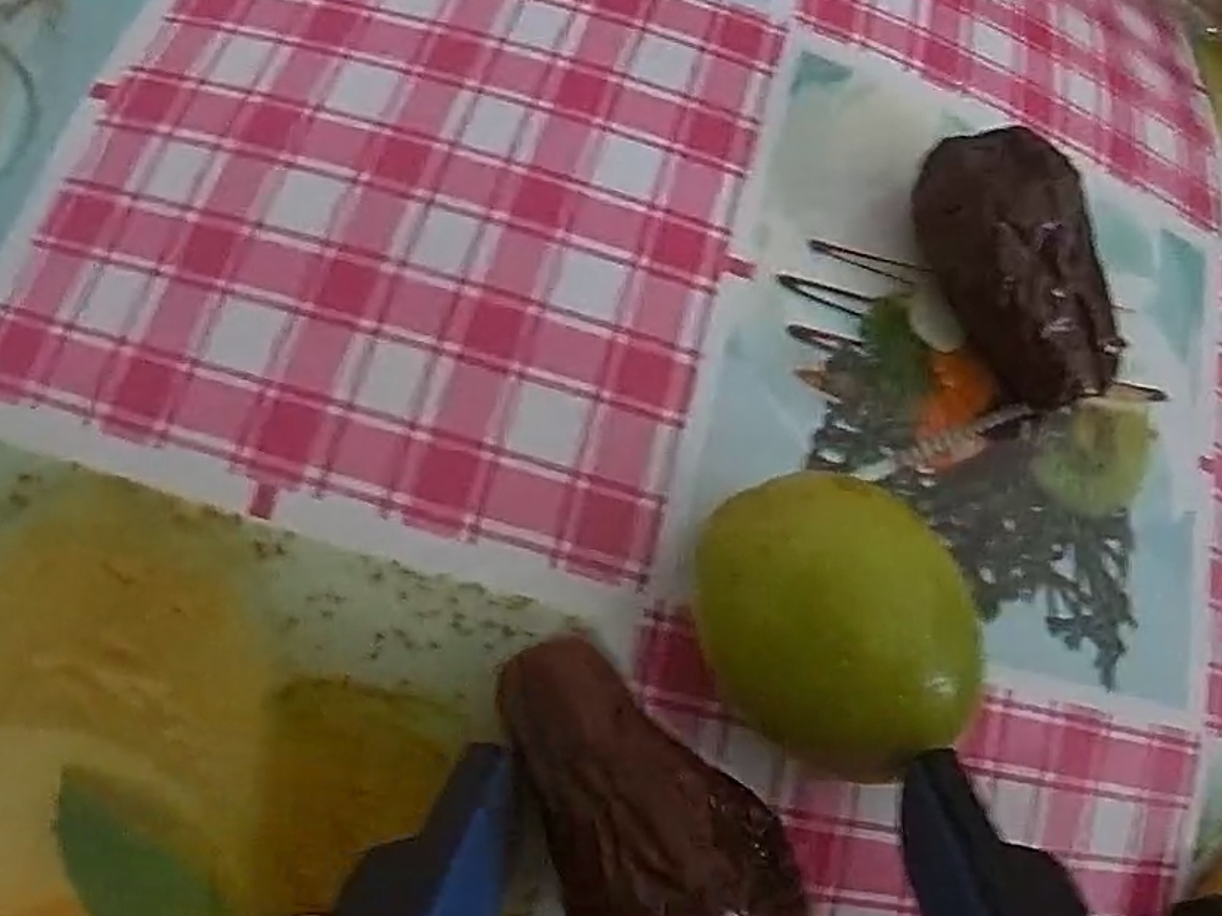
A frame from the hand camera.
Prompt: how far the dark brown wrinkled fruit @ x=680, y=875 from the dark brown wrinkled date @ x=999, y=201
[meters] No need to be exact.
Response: 0.12 m

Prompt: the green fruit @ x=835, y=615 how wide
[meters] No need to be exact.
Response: 0.04 m

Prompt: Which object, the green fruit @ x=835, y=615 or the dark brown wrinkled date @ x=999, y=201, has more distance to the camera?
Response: the dark brown wrinkled date

